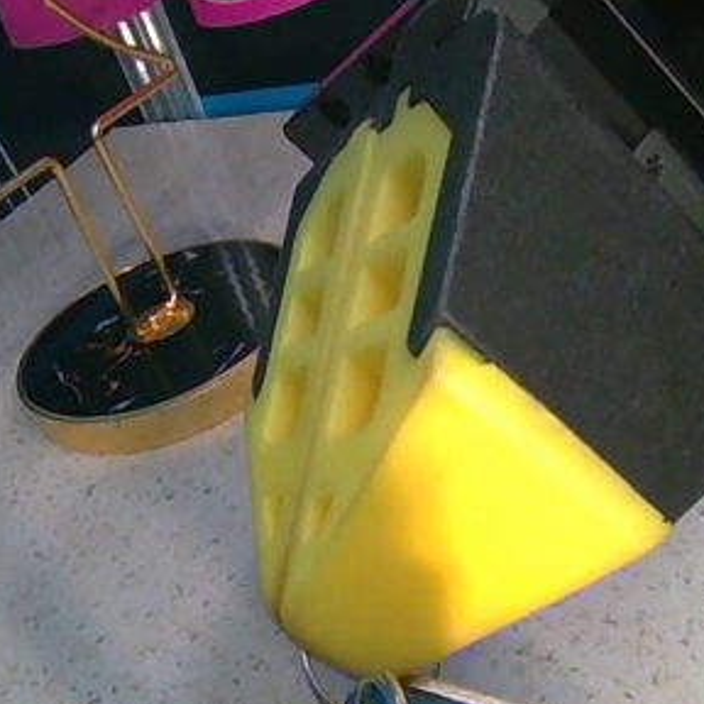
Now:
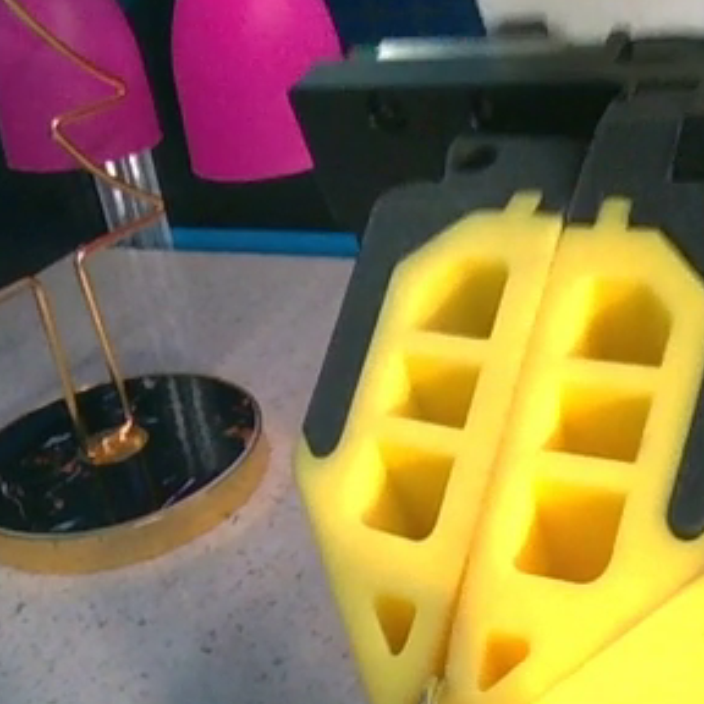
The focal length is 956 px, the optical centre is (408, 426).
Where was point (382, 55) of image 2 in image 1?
moved
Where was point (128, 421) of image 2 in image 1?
[172, 296]
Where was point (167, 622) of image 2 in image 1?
[232, 487]
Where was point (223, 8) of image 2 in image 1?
out of view
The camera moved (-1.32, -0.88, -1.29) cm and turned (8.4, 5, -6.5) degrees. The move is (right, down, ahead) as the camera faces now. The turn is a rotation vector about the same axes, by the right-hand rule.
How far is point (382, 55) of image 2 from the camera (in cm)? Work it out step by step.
Same point in image 1: it moved, so can't triangulate
Depth: about 13.9 cm
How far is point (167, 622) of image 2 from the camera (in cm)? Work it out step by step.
Same point in image 1: (232, 487)
Lens distortion: small
Without the rotation = (232, 487) rotated by (-8.4, -5, 6.5) degrees = (126, 606)
Disparity in x = 126 - 167 = -41 px
Pixels from centre = 126 - 408 = -282 px
Depth = (focal length * move right - pixels from centre * move ahead) / disparity = (956 * (-1.32) - (-282) * (-1.29)) / (-41) = (-1261.92 - 363.78) / (-41) = -1625.7 / (-41) = 39.7 cm
